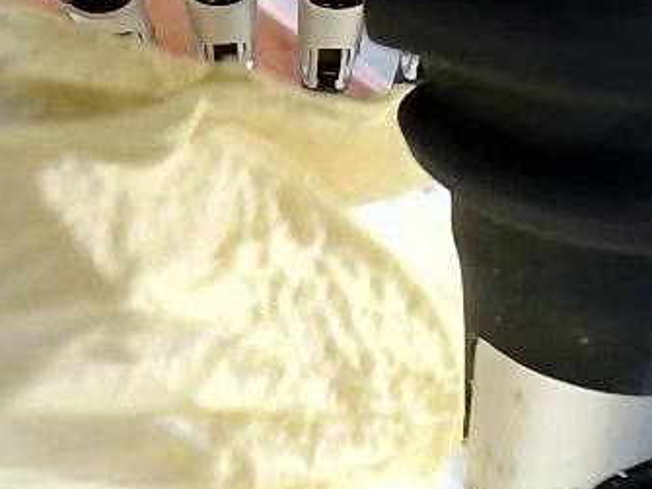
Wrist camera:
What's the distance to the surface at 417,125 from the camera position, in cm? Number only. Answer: 7.0
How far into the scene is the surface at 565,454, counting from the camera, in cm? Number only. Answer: 8.0
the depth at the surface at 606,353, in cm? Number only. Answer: 7.0
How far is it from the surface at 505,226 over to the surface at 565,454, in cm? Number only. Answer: 3.5
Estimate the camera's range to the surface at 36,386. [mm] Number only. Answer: 133
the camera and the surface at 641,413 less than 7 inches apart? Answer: Yes.
